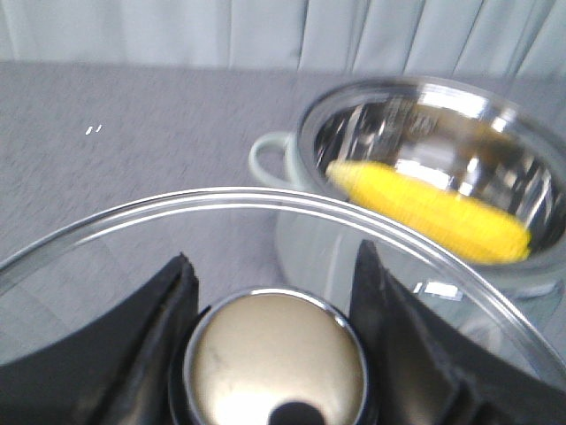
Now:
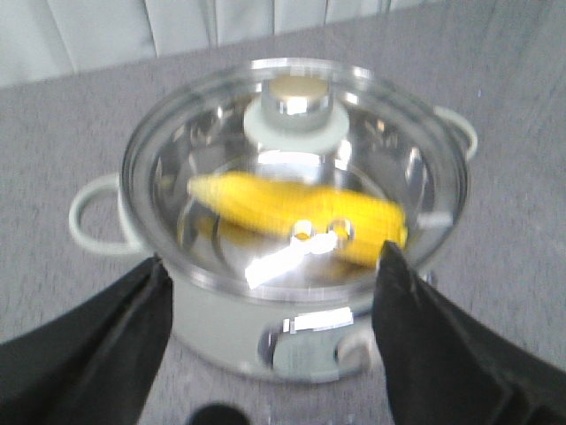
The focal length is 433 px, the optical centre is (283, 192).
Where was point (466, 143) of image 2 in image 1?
out of view
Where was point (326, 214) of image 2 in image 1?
[456, 217]
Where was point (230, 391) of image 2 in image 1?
hidden
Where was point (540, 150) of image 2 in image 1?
out of view
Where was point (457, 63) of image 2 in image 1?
out of view
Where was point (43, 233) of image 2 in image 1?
[189, 183]
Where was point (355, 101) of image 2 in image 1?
[501, 126]
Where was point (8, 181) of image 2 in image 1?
[166, 137]
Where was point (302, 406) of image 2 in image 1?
hidden
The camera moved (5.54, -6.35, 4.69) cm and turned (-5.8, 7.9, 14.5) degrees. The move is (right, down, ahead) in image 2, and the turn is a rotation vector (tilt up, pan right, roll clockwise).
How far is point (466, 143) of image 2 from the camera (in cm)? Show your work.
In image 1: out of view, so can't triangulate
Depth by eye: about 34.1 cm
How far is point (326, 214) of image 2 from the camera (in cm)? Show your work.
In image 1: (456, 217)
Lens distortion: small
Corrected for the turn = (456, 217) rotated by (5.8, -7.9, -14.5) degrees = (386, 138)
Parallax in y = 138 - 214 = -76 px
Pixels from centre = 138 - 192 = -54 px
Depth = (focal length * move down - pixels from centre * move ahead) / parallax = (433 * (-6.35) - (-54) * 4.69) / (-76) = (-2749.55 - (-253.26)) / (-76) = -2496.29 / (-76) = 32.8 cm
